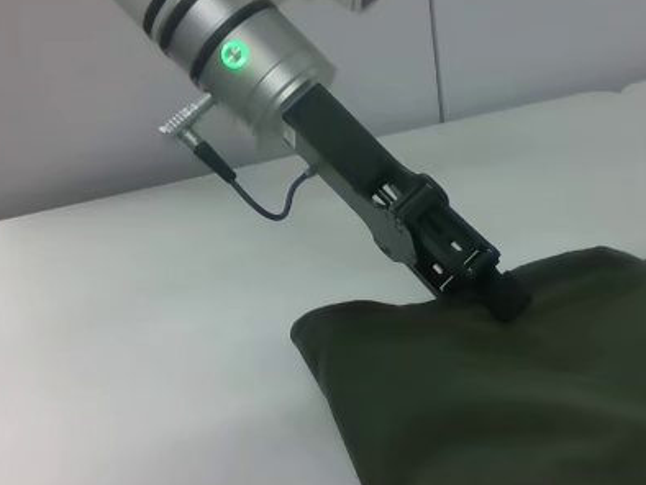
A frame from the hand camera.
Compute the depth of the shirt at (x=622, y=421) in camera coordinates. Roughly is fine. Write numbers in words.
Seventeen inches

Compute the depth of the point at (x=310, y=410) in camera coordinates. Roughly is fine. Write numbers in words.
Nineteen inches

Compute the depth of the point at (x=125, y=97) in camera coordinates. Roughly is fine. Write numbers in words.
Thirty-three inches

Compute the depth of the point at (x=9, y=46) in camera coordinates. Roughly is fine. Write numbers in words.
Thirty-one inches

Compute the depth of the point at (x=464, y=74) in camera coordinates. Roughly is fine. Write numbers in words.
Thirty-five inches

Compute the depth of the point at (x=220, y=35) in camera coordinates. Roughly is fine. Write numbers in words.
Twenty inches

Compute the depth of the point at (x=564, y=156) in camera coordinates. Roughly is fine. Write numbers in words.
Thirty inches

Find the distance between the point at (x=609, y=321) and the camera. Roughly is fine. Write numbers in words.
Twenty inches

